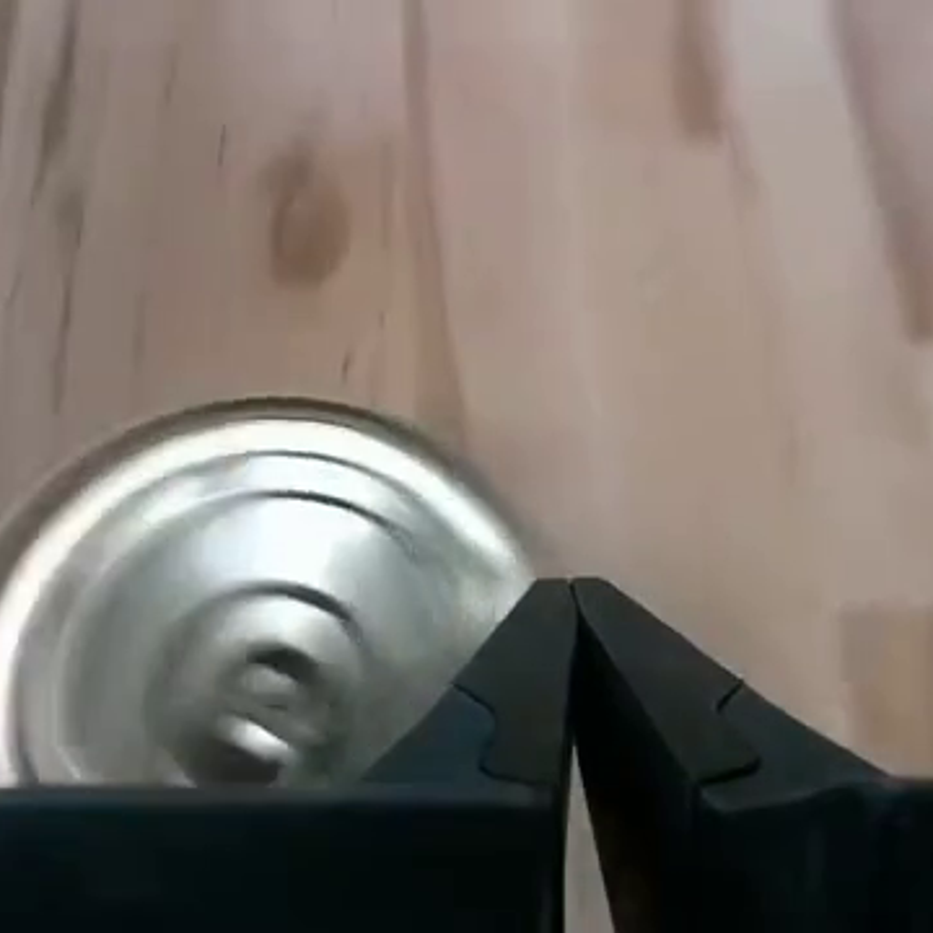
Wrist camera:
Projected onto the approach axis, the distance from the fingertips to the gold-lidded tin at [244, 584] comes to 4.0 cm.
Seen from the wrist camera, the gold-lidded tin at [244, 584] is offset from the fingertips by 5.7 cm to the left.
